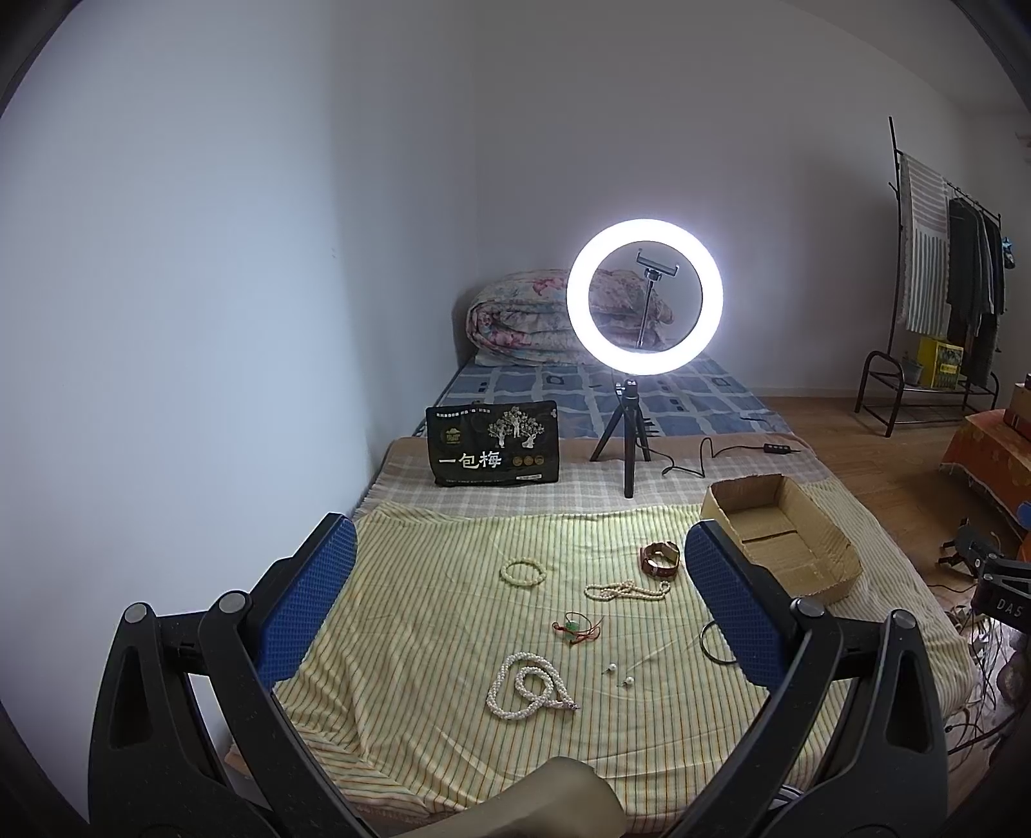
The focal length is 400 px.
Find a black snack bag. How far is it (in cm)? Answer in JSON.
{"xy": [477, 443], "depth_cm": 70.8}
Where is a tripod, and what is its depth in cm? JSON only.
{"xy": [628, 411], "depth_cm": 69.0}
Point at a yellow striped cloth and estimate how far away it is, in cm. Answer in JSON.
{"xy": [385, 699], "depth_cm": 32.7}
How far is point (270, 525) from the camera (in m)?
0.43
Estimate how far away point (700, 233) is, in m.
1.60
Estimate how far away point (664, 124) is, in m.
1.40
